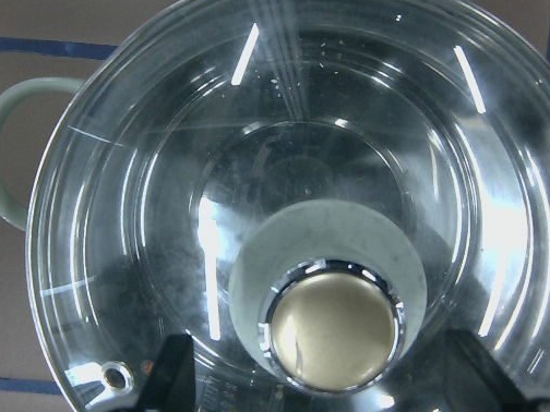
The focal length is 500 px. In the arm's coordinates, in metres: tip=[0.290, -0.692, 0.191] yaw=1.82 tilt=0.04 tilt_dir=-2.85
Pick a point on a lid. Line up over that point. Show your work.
Lid: pixel (307, 140)
Going straight down, the gripper lands at: (317, 353)
Error right in the picture ≈ 0.003 m
Error up in the picture ≈ 0.068 m
Picture right, in the arm's axes = (cos(yaw), sin(yaw)) = (cos(1.82), sin(1.82)) = (-0.247, 0.969)
Picture up, in the arm's axes = (-sin(yaw), cos(yaw)) = (-0.969, -0.247)
Move = error right × picture right + error up × picture up = 0.003 × (-0.247, 0.969) + 0.068 × (-0.969, -0.247) = (-0.067, -0.014) m
Goal = tip + move = (0.290, -0.692) + (-0.067, -0.014) = (0.223, -0.706) m
Length of the move = √((-0.067)² + (-0.014)²) = 0.068 m
Lined up already (within 0.02 m)? 0.068 ≥ 0.02, so no
